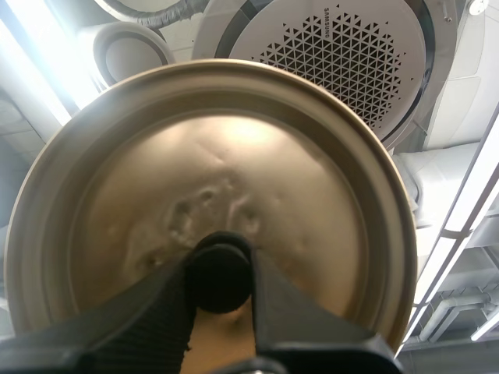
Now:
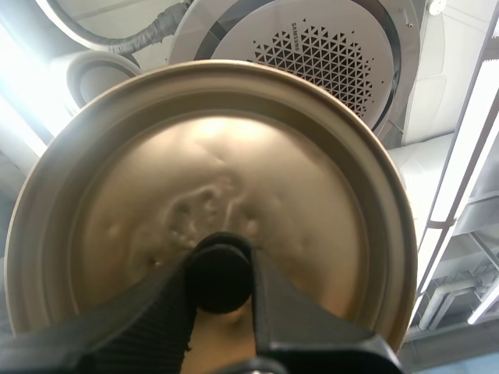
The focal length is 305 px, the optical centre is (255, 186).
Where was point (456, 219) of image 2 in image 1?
[472, 230]
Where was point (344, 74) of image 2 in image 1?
[372, 67]
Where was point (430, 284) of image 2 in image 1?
[436, 295]
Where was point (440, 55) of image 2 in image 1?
[475, 58]
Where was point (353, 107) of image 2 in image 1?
[378, 103]
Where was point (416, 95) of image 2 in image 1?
[444, 99]
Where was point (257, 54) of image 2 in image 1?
[286, 37]
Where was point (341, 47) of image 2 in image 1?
[373, 38]
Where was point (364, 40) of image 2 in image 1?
[397, 33]
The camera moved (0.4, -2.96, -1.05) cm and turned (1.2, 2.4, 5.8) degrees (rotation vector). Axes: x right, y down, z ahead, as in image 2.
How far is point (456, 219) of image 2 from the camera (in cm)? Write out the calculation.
Match in image 1: (472, 230)
Lens distortion: small
With the camera's turn undone = (472, 230) rotated by (-1.2, -2.4, -5.8) degrees = (457, 214)
Disparity in y = 214 - 219 = -5 px, too small to triangulate
Depth by eye ≈ 201.9 cm
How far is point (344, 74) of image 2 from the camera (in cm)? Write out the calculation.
Match in image 1: (372, 67)
Lens distortion: small
With the camera's turn undone = (372, 67) rotated by (-1.2, -2.4, -5.8) degrees = (345, 66)
Disparity in y = 66 - 74 = -8 px, too small to triangulate
Depth by eye ≈ 109.9 cm
